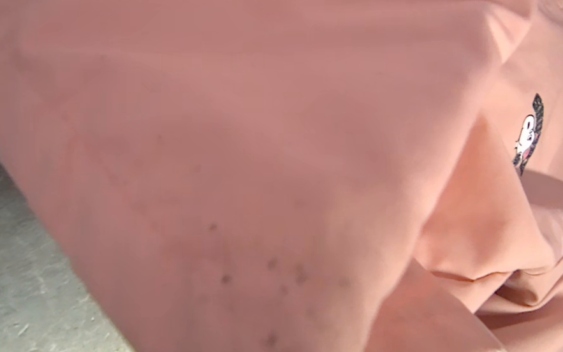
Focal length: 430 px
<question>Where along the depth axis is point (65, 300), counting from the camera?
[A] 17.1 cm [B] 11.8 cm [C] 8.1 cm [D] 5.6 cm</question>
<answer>[A]</answer>
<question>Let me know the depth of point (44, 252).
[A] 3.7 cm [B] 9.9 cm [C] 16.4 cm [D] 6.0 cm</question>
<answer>[C]</answer>
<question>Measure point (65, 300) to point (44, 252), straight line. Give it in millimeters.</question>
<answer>20 mm</answer>
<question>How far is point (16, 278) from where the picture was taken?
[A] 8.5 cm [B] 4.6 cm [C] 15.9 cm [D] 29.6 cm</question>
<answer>[C]</answer>
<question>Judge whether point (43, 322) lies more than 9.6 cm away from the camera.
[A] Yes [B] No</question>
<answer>[A]</answer>
